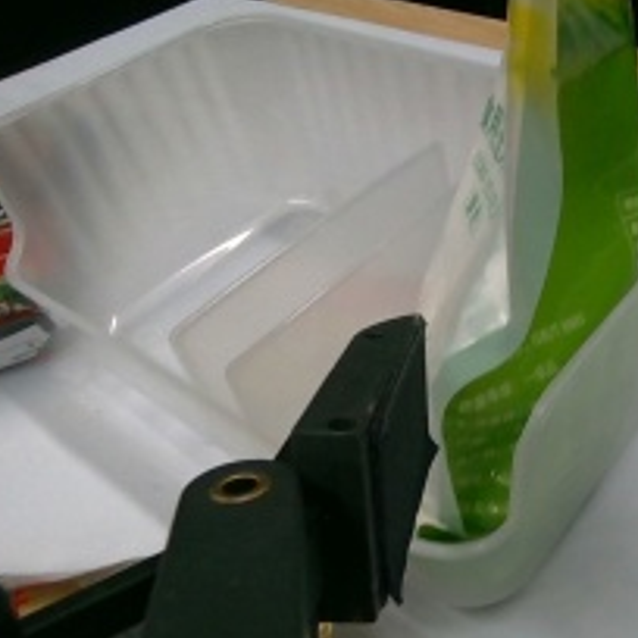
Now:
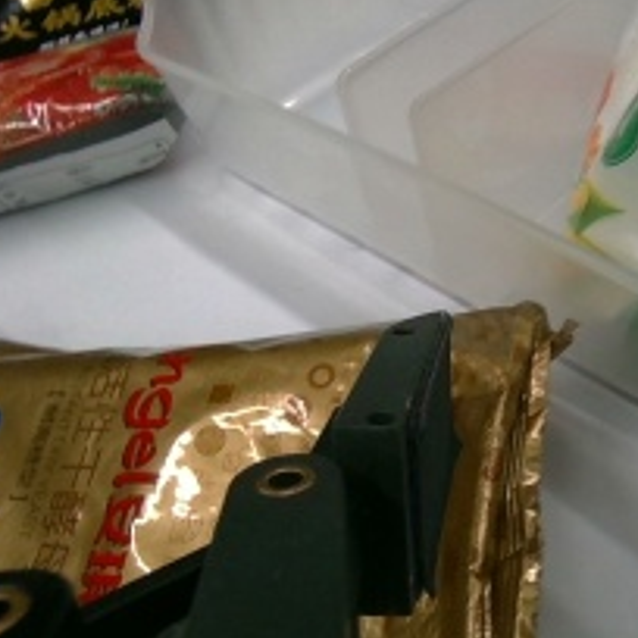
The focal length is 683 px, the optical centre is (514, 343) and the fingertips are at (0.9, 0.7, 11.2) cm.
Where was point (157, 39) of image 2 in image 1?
[26, 262]
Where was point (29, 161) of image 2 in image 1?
out of view
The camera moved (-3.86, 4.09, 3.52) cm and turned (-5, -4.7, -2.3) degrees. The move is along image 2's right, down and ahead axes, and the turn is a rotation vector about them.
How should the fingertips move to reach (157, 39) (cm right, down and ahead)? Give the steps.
In image 1: (26, 262)
Lens distortion: small
Without the rotation = (26, 262) rotated by (5, 4.7, 2.3) degrees = (104, 189)
Disparity in y = 189 - 39 = 150 px
Pixels from centre = 189 - 343 = -154 px
Depth = (focal length · move down - pixels from centre · move ahead) / disparity = (683 · 4.09 - (-154) · 3.52) / 150 = (2793.47 - (-542.08)) / 150 = 3335.55 / 150 = 22.2 cm
Right of the camera ≈ -11.7 cm
Down from the camera ≈ -10.0 cm
Offset = (right, down, depth) - fingertips = (-11.7, -10.0, 22.2) - (0.9, 0.7, 11.2) = (-12.6, -10.7, 11.0) cm
Between the fingers? no
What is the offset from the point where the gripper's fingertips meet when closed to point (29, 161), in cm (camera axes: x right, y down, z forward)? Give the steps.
In image 1: out of view, so can't triangulate
Depth by eye ≈ 23.1 cm
Right of the camera ≈ -16.6 cm
Down from the camera ≈ -6.3 cm
Offset = (right, down, depth) - fingertips = (-16.6, -6.3, 23.1) - (0.9, 0.7, 11.2) = (-17.5, -7.0, 11.9) cm
Between the fingers? no
